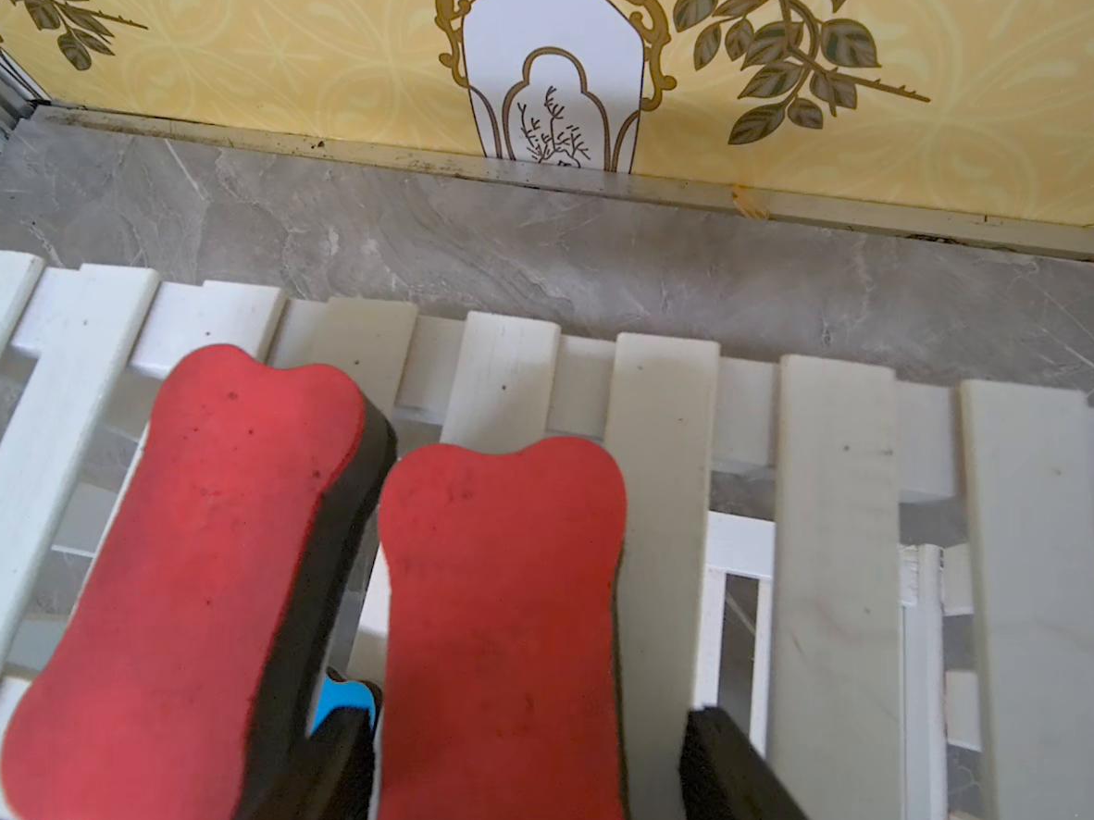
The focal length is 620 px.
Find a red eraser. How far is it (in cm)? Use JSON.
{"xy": [154, 734], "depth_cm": 8.6}
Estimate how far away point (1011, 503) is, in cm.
10.3
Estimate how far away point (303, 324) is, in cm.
13.1
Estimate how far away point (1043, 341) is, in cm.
39.6
